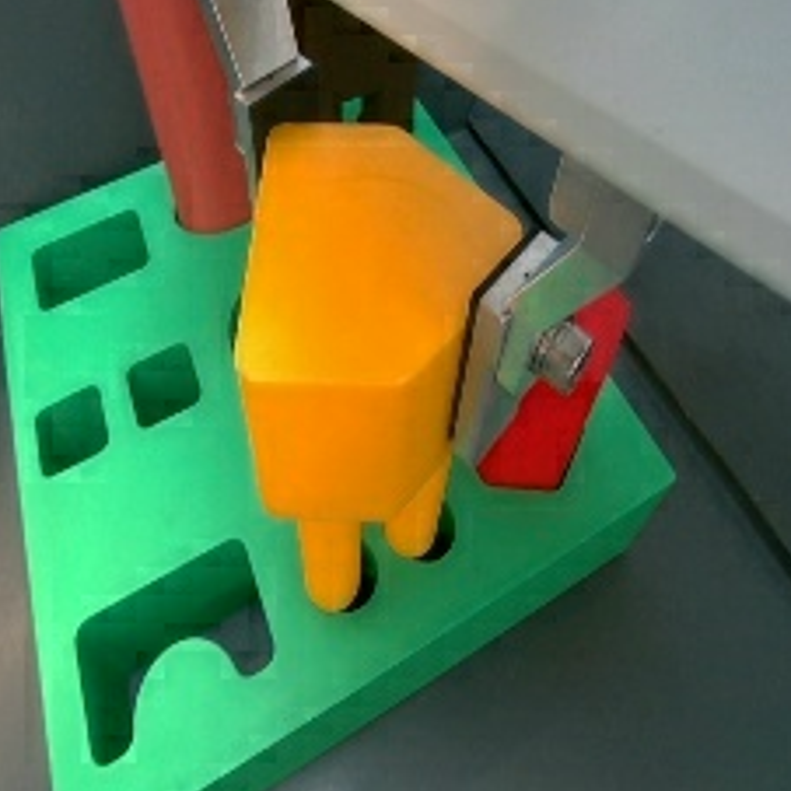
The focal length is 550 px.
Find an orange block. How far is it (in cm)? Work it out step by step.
Pixel: (369, 257)
Opposite edges: (239, 344), (452, 386)
Span in pixels = √((452 − 239)² + (386 − 344)²) = 217 px
Real span ≈ 4.8 cm
Depth = focal length × real span ÷ span in pixels = 550 × 4.8 ÷ 217 = 12.2 cm
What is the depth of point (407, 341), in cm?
11.4
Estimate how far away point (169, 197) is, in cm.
27.8
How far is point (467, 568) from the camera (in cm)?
19.3
